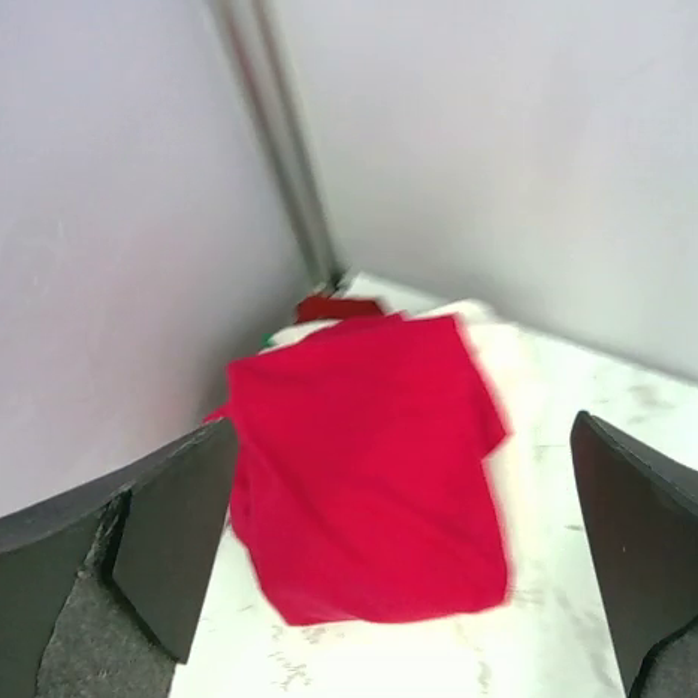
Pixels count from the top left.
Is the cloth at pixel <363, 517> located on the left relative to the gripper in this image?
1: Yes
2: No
1
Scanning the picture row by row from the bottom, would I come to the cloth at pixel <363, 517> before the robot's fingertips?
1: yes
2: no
1
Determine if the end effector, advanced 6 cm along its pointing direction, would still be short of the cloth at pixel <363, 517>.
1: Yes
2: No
1
